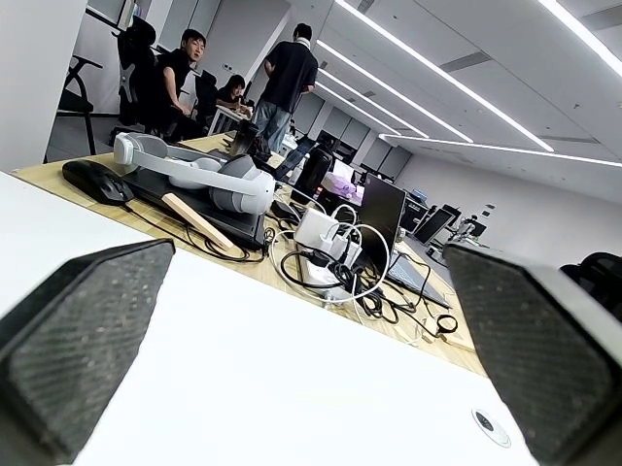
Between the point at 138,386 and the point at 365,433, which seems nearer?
the point at 138,386

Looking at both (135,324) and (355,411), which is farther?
(355,411)

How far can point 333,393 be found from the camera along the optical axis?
32.1cm

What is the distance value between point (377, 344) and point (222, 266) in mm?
270

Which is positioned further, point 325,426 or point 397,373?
point 397,373

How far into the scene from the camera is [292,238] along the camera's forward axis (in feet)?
2.317

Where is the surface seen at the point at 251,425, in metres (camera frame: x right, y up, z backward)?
(-0.048, -0.152, -0.241)

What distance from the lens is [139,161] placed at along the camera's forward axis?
525mm

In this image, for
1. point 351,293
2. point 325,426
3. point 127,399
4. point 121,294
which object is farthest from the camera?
point 351,293

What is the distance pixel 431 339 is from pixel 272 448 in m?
0.462

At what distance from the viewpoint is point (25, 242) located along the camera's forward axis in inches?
11.44

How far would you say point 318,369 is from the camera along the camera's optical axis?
34.3 centimetres

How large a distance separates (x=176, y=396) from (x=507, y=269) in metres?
0.251

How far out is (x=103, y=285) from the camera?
6.1 cm

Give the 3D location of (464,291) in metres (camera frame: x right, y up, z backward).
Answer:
(0.042, -0.014, -0.080)

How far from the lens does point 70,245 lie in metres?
0.321

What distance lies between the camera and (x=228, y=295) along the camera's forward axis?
38.5cm

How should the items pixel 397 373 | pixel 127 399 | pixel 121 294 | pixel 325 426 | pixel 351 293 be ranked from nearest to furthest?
pixel 121 294 → pixel 127 399 → pixel 325 426 → pixel 397 373 → pixel 351 293

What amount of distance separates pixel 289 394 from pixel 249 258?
0.266m

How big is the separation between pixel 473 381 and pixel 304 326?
344 mm

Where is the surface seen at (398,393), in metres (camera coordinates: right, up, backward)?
(0.115, -0.197, -0.379)

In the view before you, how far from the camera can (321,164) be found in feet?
3.770
